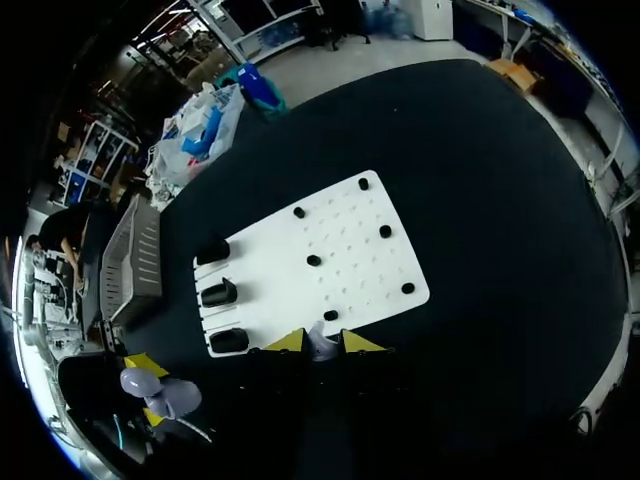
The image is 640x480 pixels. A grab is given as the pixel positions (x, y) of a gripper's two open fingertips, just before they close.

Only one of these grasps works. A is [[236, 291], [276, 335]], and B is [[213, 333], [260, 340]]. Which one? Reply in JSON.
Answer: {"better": "B", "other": "misses"}

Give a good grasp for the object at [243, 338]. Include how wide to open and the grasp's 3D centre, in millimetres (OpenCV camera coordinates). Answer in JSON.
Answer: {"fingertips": [[230, 321], [241, 358]], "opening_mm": 51, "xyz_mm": [-113, 113, 234]}

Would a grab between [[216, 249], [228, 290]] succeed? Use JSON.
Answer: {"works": false, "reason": "finger_hits_object"}

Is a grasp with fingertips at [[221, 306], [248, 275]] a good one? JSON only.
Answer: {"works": false, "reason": "finger_hits_object"}

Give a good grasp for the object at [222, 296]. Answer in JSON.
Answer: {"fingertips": [[228, 269], [240, 315]]}

